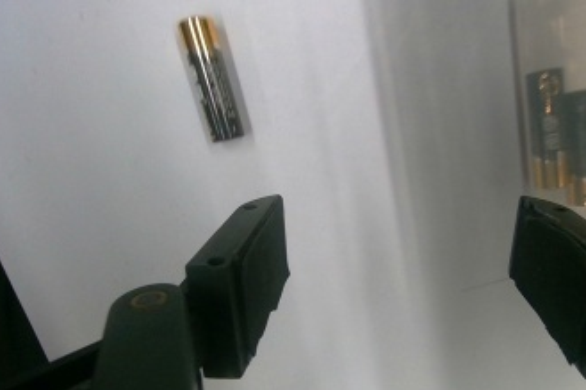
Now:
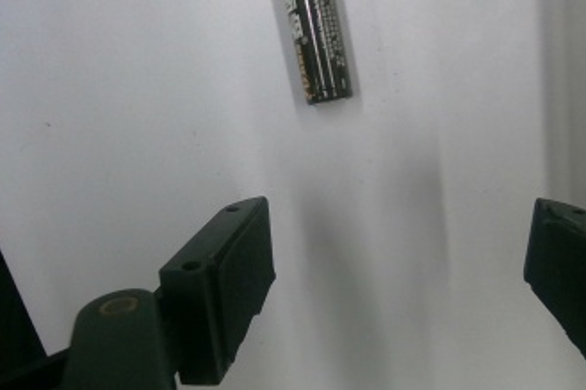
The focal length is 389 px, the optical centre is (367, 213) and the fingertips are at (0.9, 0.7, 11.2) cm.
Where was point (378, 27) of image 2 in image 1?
[261, 86]
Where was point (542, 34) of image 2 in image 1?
[378, 87]
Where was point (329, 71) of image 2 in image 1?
[225, 121]
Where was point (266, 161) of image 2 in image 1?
[189, 181]
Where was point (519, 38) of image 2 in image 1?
[361, 91]
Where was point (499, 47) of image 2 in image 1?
[348, 97]
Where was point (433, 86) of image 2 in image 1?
[303, 125]
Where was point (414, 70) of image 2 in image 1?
[287, 115]
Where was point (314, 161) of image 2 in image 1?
[223, 179]
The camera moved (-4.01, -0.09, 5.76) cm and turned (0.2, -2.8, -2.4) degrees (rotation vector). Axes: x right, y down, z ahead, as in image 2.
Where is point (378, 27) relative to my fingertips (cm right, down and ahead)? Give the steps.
Match in image 1: (261, 86)
Lens distortion: small
Corrected for the turn = (261, 86) rotated by (-0.2, 2.8, 2.4) degrees = (287, 85)
Parallax in x = 287 - 378 = -91 px
Pixels from centre = 287 - 367 = -80 px
Depth = (focal length * move right - pixels from centre * move ahead) / parallax = (389 * (-4.01) - (-80) * 5.76) / (-91) = (-1559.89 - (-460.8)) / (-91) = -1099.09 / (-91) = 12.1 cm
Right of the camera = (x - centre x) * depth / focal length = (378 - 367) * 12.1 / 389 = 0.3 cm
Down from the camera = (y - centre y) * depth / focal length = (27 - 213) * 12.1 / 389 = -5.8 cm
From the fingertips = (right, down, depth) - fingertips = (0.3, -5.8, 12.1) - (0.9, 0.7, 11.2) = (-0.6, -6.5, 0.9) cm
Between the fingers? no
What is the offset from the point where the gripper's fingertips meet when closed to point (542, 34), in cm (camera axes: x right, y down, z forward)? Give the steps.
Match in image 1: (378, 87)
Lens distortion: small
Corrected for the turn = (378, 87) rotated by (-0.2, 2.8, 2.4) degrees = (402, 89)
Parallax in x = 402 - 542 = -140 px
Pixels from centre = 402 - 367 = 35 px
Depth = (focal length * move right - pixels from centre * move ahead) / parallax = (389 * (-4.01) - 35 * 5.76) / (-140) = (-1559.89 - 201.6) / (-140) = -1761.49 / (-140) = 12.6 cm
Right of the camera = (x - centre x) * depth / focal length = (542 - 367) * 12.6 / 389 = 5.7 cm
Down from the camera = (y - centre y) * depth / focal length = (34 - 213) * 12.6 / 389 = -5.8 cm
From the fingertips = (right, down, depth) - fingertips = (5.7, -5.8, 12.6) - (0.9, 0.7, 11.2) = (4.8, -6.5, 1.4) cm
Between the fingers? no
